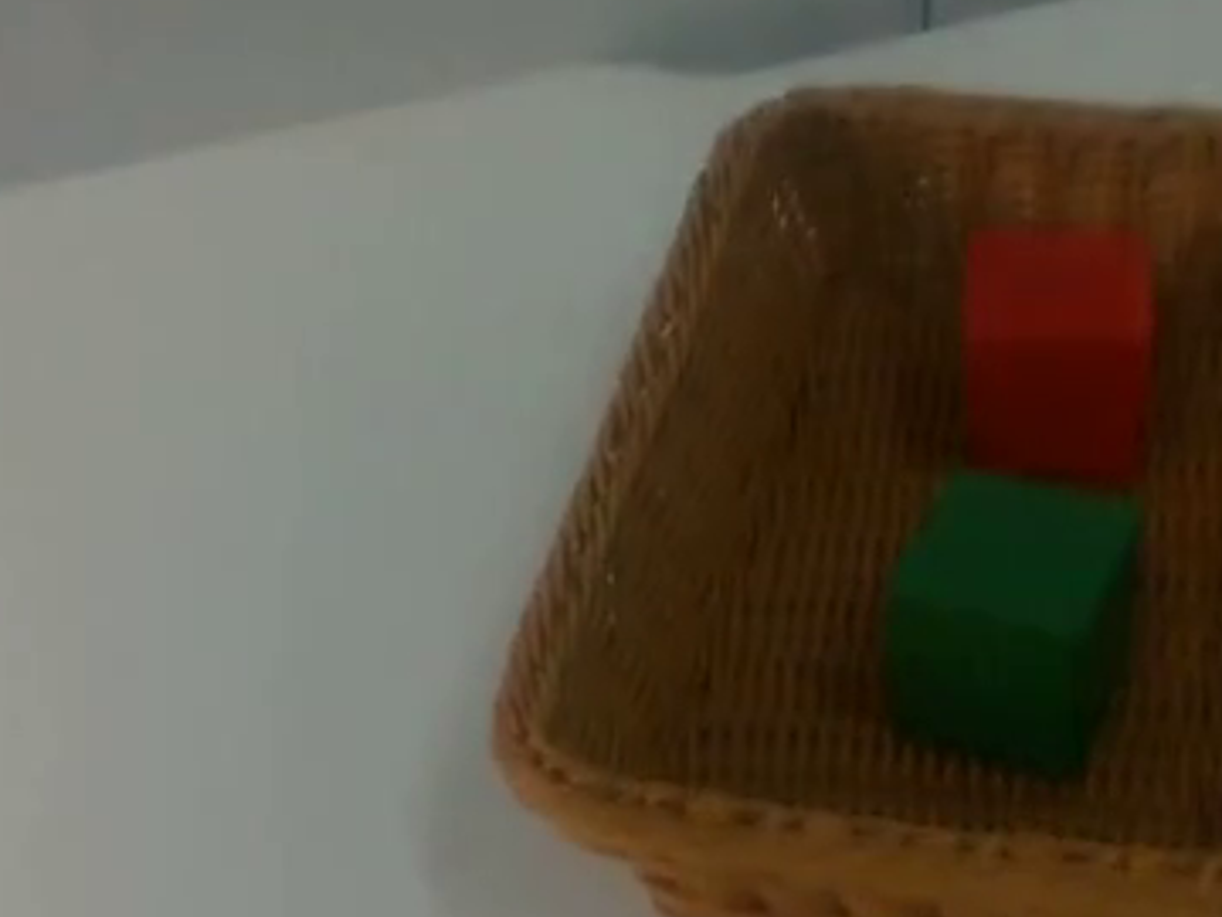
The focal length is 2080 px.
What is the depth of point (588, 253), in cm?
67.6
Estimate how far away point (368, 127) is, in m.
0.730
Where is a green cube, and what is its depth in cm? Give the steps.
Pixel: (1013, 585)
Edges: (986, 754), (1030, 483)
Size in the image = √((1030 − 986)² + (754 − 483)²) = 275 px
True size ≈ 6.6 cm
Depth = focal length × true size / size in the image = 2080 × 6.6 / 275 = 49.9 cm
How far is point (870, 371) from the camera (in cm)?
61.4
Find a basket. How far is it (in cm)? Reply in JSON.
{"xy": [690, 708], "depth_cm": 52.4}
